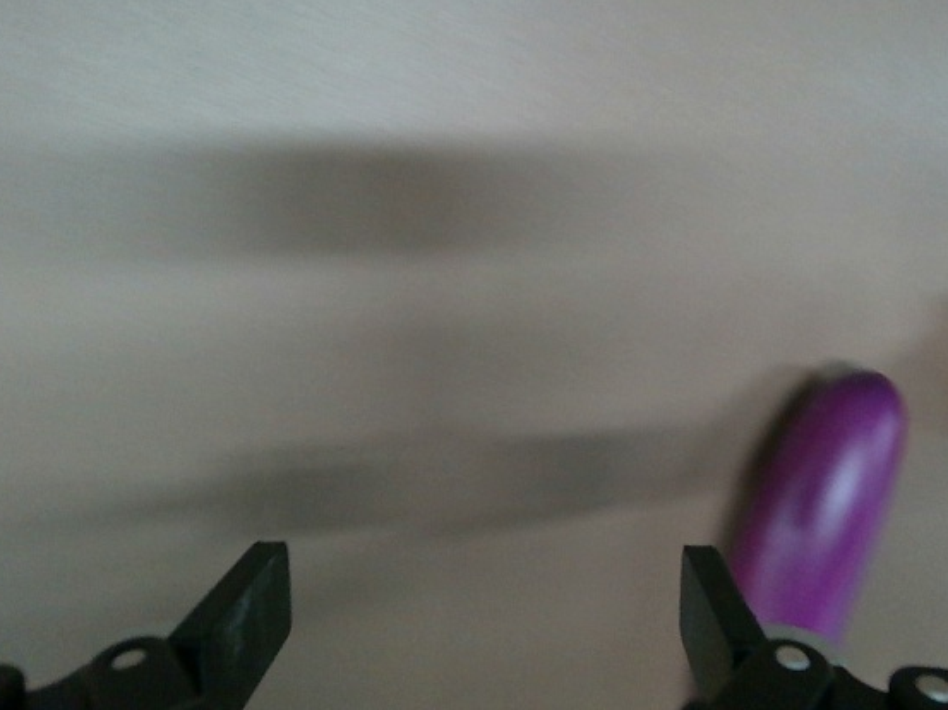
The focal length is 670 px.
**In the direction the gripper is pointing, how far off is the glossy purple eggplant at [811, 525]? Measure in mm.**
38

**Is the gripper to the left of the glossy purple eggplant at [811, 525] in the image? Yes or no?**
yes

